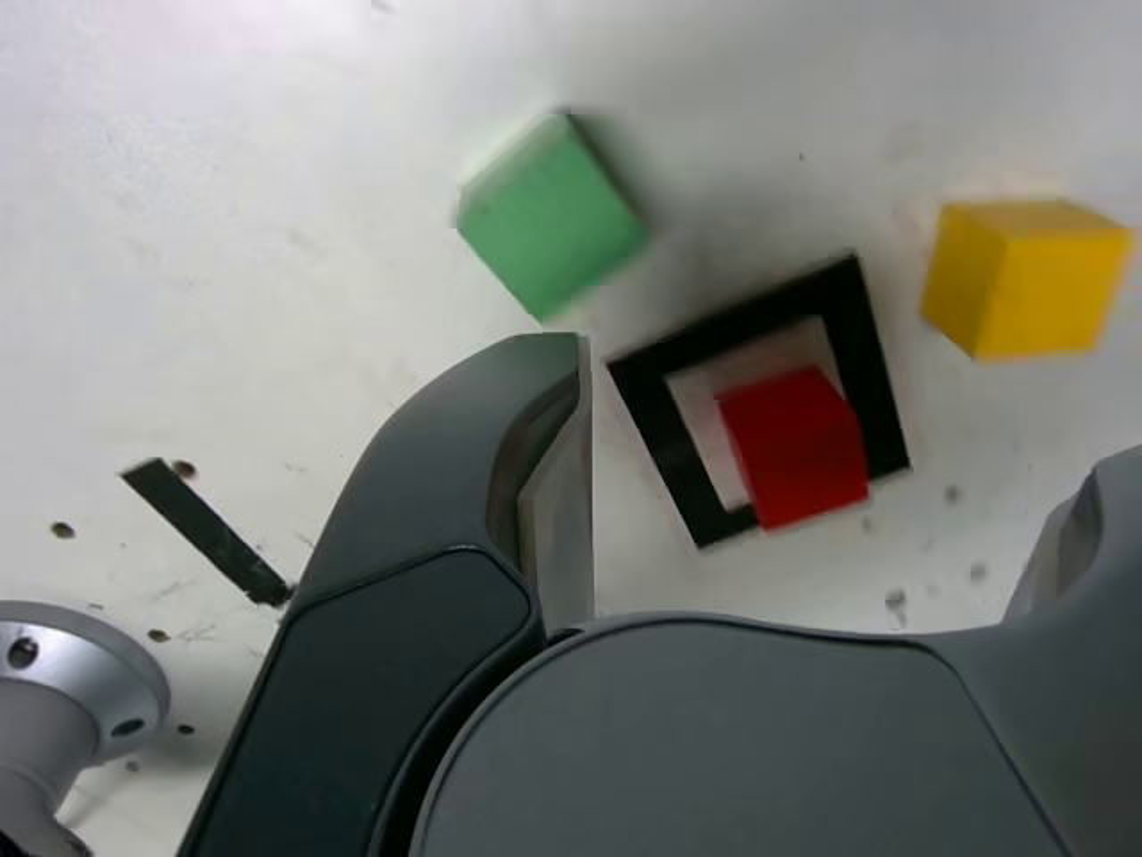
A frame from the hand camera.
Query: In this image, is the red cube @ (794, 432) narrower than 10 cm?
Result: Yes.
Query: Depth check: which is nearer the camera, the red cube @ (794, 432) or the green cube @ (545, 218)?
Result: green cube
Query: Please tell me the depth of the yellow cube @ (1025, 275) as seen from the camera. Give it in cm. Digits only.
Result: 20
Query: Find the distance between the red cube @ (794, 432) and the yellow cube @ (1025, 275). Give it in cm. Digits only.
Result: 8
